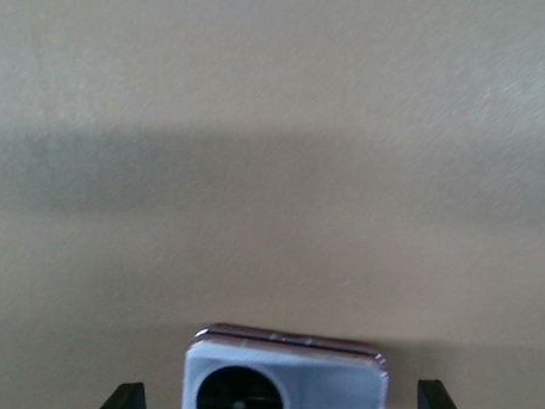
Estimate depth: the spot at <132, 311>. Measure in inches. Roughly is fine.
7 in
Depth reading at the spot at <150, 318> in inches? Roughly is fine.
7 in
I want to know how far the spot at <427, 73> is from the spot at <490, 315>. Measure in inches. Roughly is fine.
4 in
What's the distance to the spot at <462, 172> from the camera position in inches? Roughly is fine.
6 in
